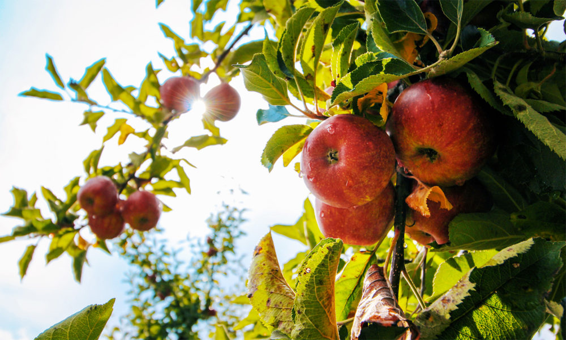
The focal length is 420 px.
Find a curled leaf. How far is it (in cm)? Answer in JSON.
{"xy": [425, 195], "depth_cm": 30.5}
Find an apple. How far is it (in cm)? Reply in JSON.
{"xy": [441, 132], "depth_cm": 31.4}
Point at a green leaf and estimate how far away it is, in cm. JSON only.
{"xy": [269, 287], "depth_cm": 28.8}
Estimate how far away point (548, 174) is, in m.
0.306
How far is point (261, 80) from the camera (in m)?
0.343
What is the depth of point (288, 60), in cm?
34.6
